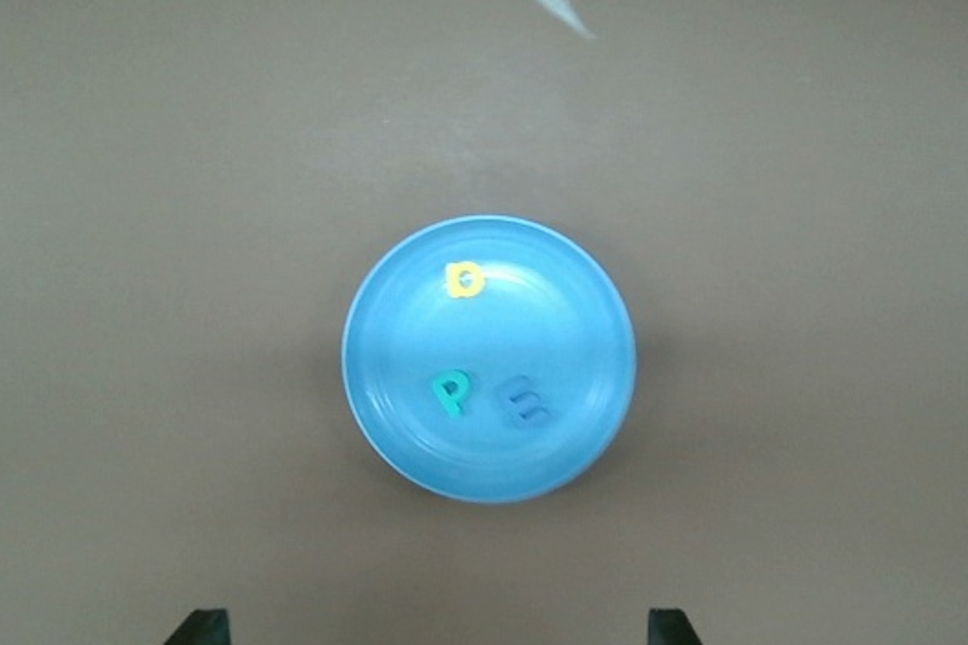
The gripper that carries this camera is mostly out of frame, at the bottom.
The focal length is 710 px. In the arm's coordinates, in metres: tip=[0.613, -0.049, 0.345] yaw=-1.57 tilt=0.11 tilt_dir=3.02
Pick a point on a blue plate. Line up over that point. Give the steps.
Blue plate: pixel (490, 338)
Going straight down, the gripper lands at: (477, 352)
Gap right in the image ≈ 0.009 m
Gap up in the image ≈ 0.009 m
Image right, in the arm's axes = (cos(yaw), sin(yaw)) = (cos(-1.57), sin(-1.57)) = (0.001, -1.000)
Image up, in the arm's axes = (-sin(yaw), cos(yaw)) = (1.000, 0.001)
Move = gap right × image right + gap up × image up = 0.009 × (0.001, -1.000) + 0.009 × (1.000, 0.001) = (0.009, -0.009) m
Target = tip + move = (0.613, -0.049) + (0.009, -0.009) = (0.622, -0.058) m
Distance to move = √(0.009² + (-0.009)²) = 0.013 m
Lined up already (within 0.02 m)? 0.013 < 0.02, so yes
